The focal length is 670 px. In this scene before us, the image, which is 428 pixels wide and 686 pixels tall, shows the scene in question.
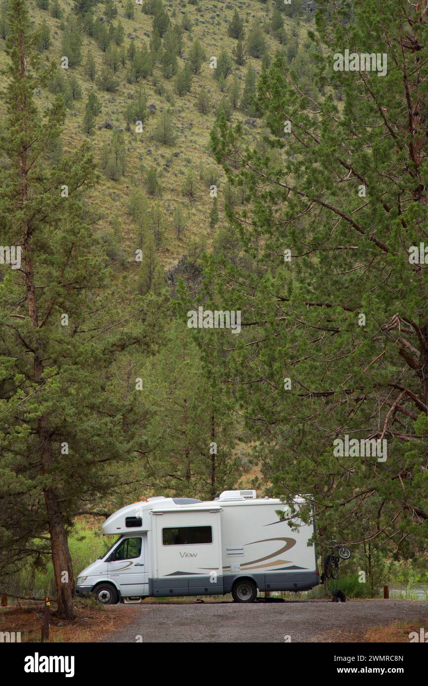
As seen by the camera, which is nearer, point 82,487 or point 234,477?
point 82,487

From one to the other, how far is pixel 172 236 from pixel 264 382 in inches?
1941

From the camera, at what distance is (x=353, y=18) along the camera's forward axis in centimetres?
1006

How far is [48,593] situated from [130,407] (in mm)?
7774

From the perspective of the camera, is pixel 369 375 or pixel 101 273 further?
pixel 101 273

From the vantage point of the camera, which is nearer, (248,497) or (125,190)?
(248,497)

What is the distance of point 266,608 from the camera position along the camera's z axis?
14795mm

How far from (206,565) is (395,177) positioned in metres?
11.1

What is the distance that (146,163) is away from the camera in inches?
2594

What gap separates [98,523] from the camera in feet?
107

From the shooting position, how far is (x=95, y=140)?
64.0 metres

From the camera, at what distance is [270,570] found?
1712cm

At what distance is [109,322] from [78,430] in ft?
8.10

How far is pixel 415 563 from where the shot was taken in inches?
404

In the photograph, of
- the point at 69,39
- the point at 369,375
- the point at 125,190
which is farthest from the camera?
the point at 69,39

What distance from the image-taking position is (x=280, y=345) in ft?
30.7

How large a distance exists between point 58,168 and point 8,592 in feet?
36.2

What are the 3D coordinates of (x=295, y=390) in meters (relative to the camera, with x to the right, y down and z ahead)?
(1.13, 0.66, 9.27)

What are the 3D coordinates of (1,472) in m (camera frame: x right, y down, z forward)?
(-3.36, 2.05, 10.56)

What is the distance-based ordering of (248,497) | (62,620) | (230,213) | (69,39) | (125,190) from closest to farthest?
1. (230,213)
2. (62,620)
3. (248,497)
4. (125,190)
5. (69,39)

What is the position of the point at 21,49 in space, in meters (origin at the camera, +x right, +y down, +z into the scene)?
(-3.74, -5.71, 12.95)

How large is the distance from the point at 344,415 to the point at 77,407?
5187mm
